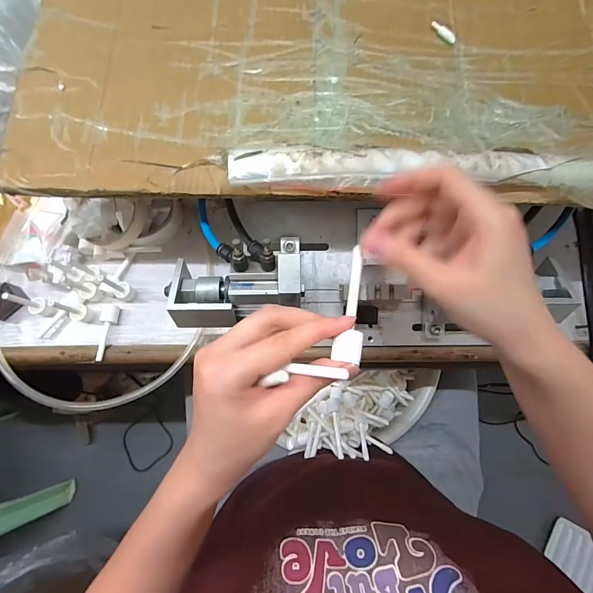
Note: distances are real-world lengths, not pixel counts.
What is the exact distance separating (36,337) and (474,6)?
59.6 centimetres

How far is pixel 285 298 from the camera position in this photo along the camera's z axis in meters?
0.317

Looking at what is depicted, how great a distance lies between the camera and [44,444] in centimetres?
104.1

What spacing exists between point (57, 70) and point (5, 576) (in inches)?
32.72

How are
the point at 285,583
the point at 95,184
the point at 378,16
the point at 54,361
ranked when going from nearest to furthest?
the point at 285,583, the point at 95,184, the point at 378,16, the point at 54,361

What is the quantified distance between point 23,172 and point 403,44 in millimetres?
370

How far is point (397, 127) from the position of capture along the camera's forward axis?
0.301m

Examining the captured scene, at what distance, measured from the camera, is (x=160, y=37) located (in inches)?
13.02

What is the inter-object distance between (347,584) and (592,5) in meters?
0.545

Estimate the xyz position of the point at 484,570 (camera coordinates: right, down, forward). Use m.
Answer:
(0.135, 0.197, 0.244)

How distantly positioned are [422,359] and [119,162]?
368 mm

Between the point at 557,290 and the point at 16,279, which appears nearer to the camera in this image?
the point at 557,290

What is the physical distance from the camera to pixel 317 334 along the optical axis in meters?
0.201

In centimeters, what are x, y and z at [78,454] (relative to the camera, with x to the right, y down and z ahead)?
(-65.1, 47.0, 101.3)

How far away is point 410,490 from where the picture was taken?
14.62 inches

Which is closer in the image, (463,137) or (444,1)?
(463,137)

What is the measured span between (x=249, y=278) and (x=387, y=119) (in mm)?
190

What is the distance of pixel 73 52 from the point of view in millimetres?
324

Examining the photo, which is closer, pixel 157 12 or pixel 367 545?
pixel 367 545

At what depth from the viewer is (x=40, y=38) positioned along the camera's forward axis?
330 mm

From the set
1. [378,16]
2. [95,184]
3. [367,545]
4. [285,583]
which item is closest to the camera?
[285,583]

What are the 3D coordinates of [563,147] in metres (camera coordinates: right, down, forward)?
(0.235, -0.131, 0.298)

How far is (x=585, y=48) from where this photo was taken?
32.3 centimetres
